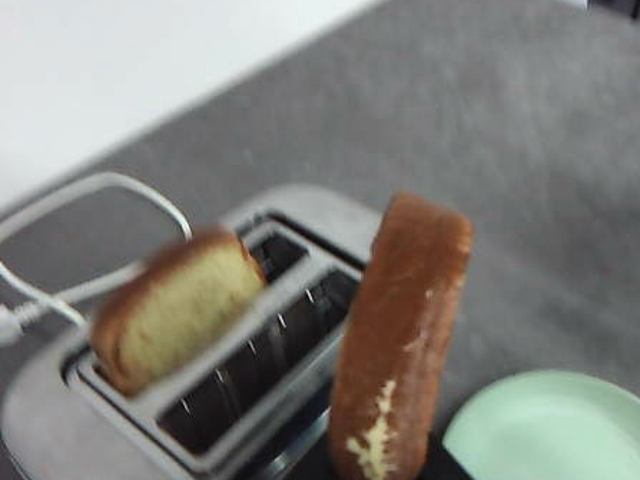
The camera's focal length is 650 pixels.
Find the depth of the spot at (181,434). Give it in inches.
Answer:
14.0 in.
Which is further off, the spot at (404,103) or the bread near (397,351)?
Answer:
The spot at (404,103).
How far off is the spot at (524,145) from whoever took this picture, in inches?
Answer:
30.4 in.
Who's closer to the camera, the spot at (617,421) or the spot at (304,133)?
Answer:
The spot at (617,421).
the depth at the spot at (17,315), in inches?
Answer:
23.9 in.
